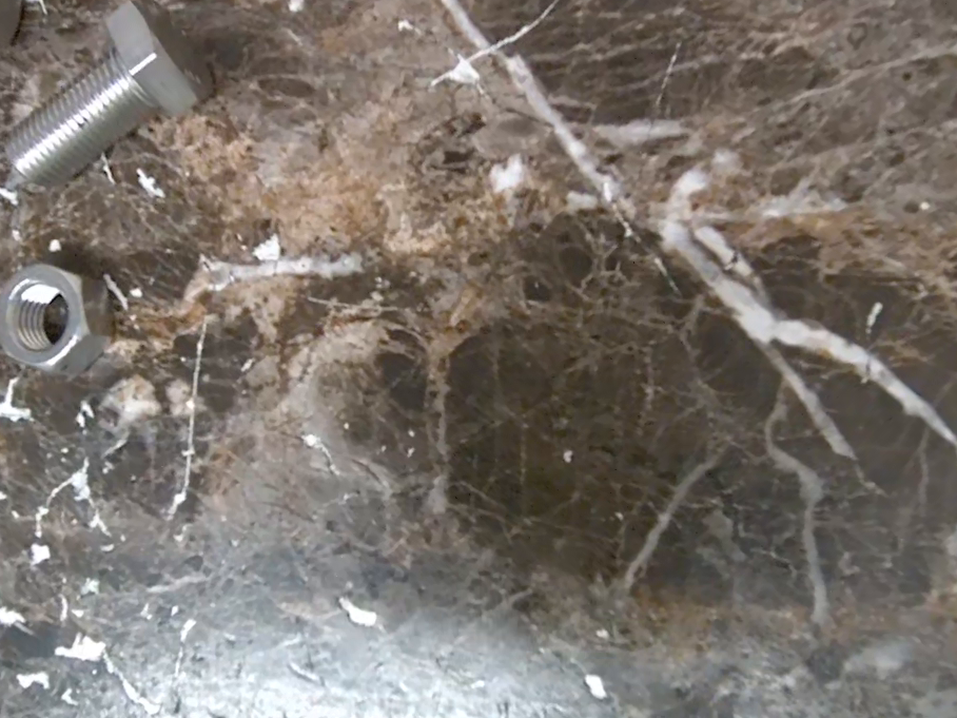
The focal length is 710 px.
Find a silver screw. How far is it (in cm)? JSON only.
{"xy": [150, 77], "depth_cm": 16.3}
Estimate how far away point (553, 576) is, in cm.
16.6
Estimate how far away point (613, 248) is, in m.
0.167
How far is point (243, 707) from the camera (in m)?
0.176
